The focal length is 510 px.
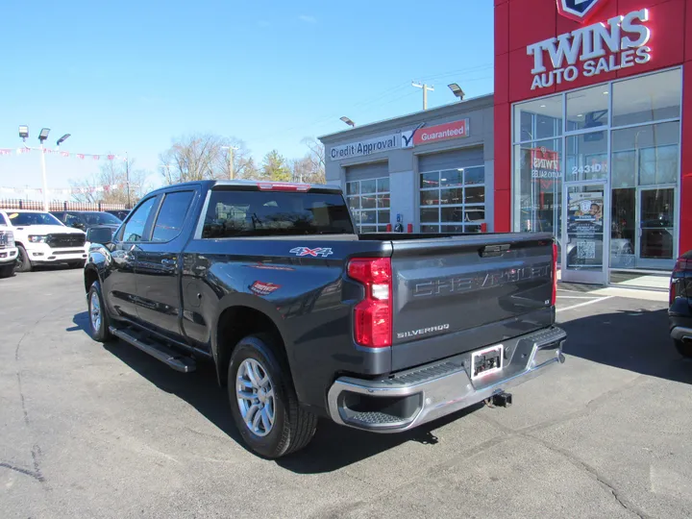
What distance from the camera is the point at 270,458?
138 inches

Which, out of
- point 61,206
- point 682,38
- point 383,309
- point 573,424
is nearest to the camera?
point 383,309

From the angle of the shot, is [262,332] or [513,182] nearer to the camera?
[262,332]

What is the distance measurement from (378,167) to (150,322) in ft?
56.6

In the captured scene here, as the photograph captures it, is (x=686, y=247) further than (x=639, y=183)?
No

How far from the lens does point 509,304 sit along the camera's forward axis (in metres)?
3.56

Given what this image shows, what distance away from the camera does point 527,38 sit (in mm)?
12398

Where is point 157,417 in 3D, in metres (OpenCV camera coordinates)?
(-1.60, 1.34, 4.29)

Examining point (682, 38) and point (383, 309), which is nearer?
point (383, 309)

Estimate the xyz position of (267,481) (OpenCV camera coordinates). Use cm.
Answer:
(-50, 142, 323)

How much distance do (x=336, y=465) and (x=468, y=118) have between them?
50.4 feet

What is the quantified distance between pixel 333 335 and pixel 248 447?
1409 mm

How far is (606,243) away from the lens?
11484mm

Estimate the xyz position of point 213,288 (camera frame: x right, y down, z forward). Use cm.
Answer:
(-102, 23, 389)

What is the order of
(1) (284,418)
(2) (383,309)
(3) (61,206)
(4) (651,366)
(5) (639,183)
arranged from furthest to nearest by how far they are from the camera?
(3) (61,206), (5) (639,183), (4) (651,366), (1) (284,418), (2) (383,309)

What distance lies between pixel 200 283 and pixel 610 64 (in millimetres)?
10626

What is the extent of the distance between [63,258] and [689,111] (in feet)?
56.5

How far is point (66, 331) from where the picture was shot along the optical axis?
25.1 feet

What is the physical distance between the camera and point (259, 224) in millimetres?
4832

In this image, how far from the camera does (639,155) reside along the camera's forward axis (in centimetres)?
1288

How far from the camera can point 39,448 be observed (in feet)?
12.2

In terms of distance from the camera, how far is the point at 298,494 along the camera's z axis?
10.1 feet

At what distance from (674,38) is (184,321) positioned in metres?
10.9
